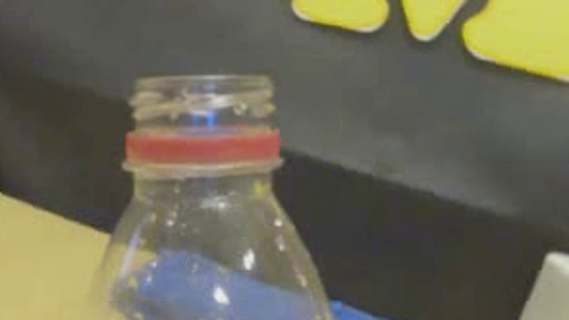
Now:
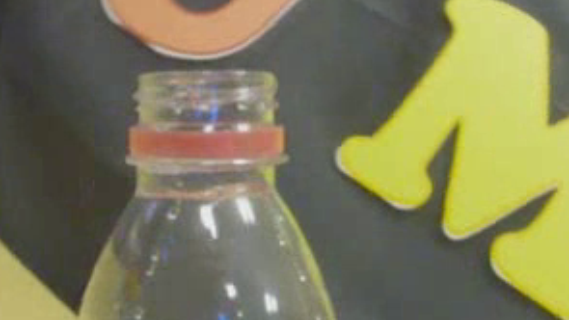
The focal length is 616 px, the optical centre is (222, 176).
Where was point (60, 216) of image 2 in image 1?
[83, 154]
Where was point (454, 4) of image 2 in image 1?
out of view
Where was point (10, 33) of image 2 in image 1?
out of view
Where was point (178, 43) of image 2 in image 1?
out of view
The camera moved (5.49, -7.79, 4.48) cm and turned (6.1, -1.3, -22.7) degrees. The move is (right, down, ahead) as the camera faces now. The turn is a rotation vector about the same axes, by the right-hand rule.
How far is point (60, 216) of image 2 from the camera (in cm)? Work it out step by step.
Match in image 1: (83, 154)
Lens distortion: too large to triangulate
Estimated depth ≈ 81.5 cm
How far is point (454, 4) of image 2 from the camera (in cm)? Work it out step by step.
Match in image 1: out of view, so can't triangulate
Estimated depth ≈ 73.9 cm
